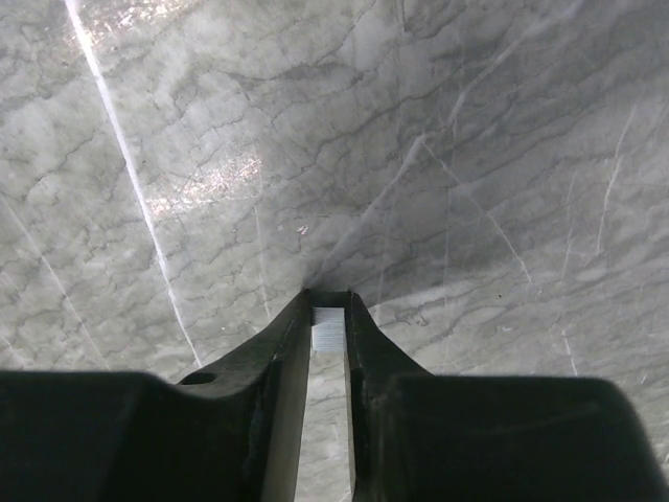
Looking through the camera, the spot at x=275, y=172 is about 12 centimeters away.
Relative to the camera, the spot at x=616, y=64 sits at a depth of 10 centimeters.
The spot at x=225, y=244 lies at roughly 14 centimeters from the camera.
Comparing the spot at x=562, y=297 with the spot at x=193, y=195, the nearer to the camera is the spot at x=193, y=195.
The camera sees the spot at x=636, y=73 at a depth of 10 centimeters.
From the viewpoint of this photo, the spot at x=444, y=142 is 11 centimeters away.
